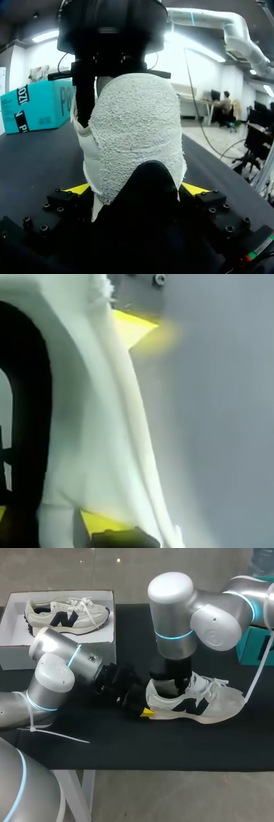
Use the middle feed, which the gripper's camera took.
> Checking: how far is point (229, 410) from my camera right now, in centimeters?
approx. 16.9 centimeters
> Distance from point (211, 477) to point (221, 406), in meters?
approx. 0.052 meters
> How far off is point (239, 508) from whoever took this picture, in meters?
approx. 0.196 meters
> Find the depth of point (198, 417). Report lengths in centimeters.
approx. 15.8 centimeters
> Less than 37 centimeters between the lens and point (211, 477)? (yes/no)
yes
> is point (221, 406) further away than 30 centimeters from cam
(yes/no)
no
